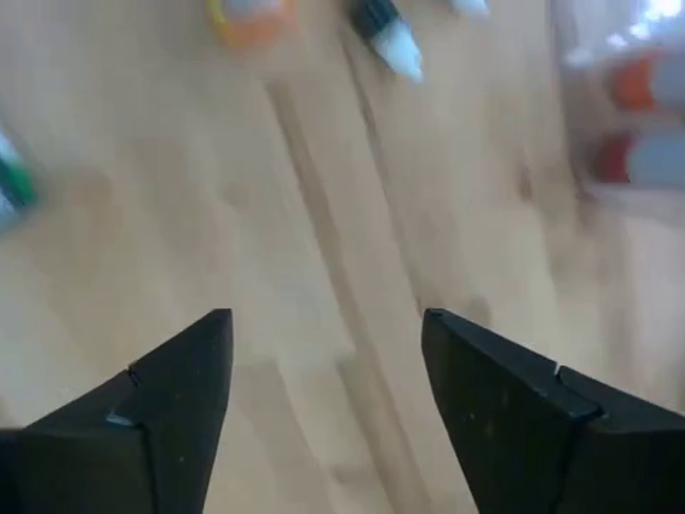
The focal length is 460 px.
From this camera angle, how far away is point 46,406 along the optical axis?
22.2 centimetres

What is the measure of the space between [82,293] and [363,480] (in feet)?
0.658

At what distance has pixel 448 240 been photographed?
0.273 metres

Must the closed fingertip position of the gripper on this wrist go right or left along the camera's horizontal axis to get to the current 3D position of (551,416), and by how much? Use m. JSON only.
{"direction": "right", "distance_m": 0.031}

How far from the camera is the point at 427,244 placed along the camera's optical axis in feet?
0.885

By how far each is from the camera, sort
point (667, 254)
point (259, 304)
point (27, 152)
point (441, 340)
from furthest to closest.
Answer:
point (667, 254), point (259, 304), point (27, 152), point (441, 340)

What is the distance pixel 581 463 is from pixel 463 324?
0.039 meters

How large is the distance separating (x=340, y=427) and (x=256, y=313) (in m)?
0.090

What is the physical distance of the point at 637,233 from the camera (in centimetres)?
31.5

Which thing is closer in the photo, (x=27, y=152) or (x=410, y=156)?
(x=27, y=152)

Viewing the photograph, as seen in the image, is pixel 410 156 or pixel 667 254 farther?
pixel 667 254

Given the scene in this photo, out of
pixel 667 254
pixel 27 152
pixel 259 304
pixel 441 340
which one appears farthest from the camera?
pixel 667 254

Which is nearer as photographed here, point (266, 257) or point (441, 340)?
point (441, 340)

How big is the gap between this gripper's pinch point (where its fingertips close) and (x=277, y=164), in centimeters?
14.4

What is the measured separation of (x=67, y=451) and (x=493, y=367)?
68 millimetres

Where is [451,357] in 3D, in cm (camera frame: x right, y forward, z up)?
(2.3, 10.0, -2.1)

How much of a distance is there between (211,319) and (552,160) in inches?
9.81

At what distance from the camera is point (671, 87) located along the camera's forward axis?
0.843ft

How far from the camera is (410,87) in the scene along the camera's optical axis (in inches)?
9.71

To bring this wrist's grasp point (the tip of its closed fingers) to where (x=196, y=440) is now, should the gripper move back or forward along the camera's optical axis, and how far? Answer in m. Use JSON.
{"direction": "back", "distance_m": 0.036}

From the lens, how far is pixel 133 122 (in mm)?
208

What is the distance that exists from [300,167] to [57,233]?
122mm

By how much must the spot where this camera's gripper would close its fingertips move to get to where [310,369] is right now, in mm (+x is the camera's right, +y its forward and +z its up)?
(-18, 154, -45)

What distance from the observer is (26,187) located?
6.95 inches

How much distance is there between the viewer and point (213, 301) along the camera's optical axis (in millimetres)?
238

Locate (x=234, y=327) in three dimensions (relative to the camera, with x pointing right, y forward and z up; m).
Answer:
(-0.058, 0.245, -0.038)

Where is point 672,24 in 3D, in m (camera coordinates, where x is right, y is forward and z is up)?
(0.190, 0.287, 0.134)
